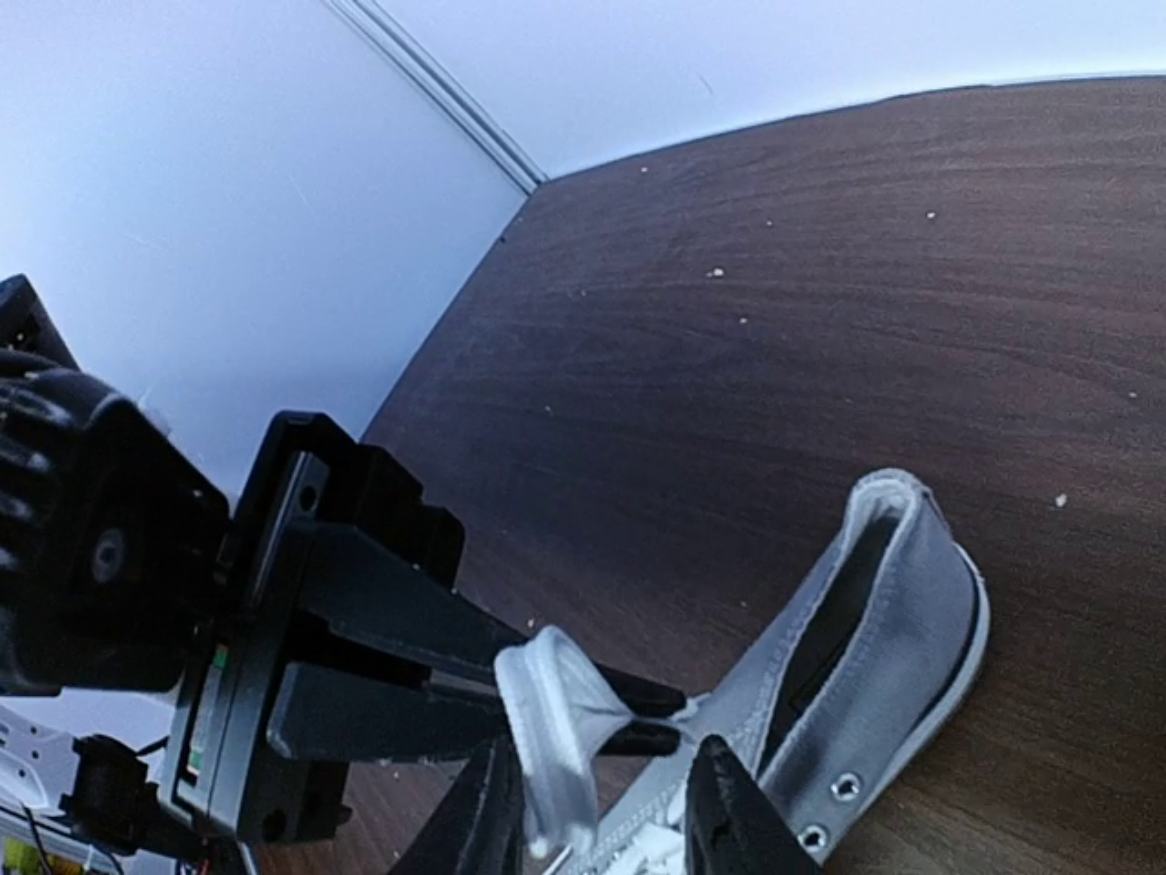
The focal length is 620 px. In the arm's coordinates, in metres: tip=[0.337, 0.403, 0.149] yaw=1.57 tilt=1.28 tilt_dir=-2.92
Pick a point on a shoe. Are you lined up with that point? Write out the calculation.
Shoe: pixel (860, 669)
Where the gripper would land if lowered vertically: (798, 812)
Error right in the picture ~ 0.028 m
Error up in the picture ~ 0.032 m
Picture right, in the arm's axes = (cos(yaw), sin(yaw)) = (cos(1.57), sin(1.57)) = (0.001, 1.000)
Picture up, in the arm's axes = (-sin(yaw), cos(yaw)) = (-1.000, 0.001)
Move = error right * picture right + error up * picture up = 0.028 * (0.001, 1.000) + 0.032 * (-1.000, 0.001) = (-0.032, 0.028) m
New position = tip + move = (0.337, 0.403) + (-0.032, 0.028) = (0.305, 0.431) m
Distance to move = sqrt((-0.032)**2 + 0.028**2) = 0.043 m
Lined up (within 0.02 m)? 0.043 >= 0.02, so no
